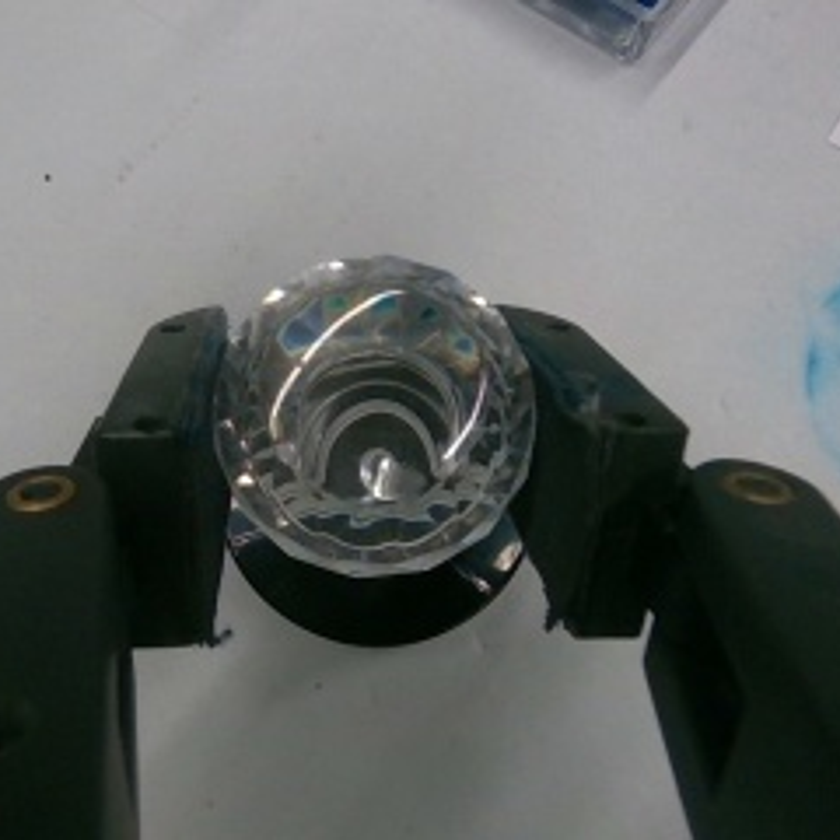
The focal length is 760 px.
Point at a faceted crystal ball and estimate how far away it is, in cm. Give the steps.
Pixel: (372, 393)
Edges: (360, 259), (389, 572)
Size in the image = √((389 − 360)² + (572 − 259)²) = 314 px
True size ≈ 4.2 cm
Distance from the camera = focal length × true size ÷ size in the image = 760 × 4.2 ÷ 314 = 10.2 cm
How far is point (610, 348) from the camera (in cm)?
14.8
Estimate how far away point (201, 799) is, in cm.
13.3
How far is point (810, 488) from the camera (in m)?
0.076
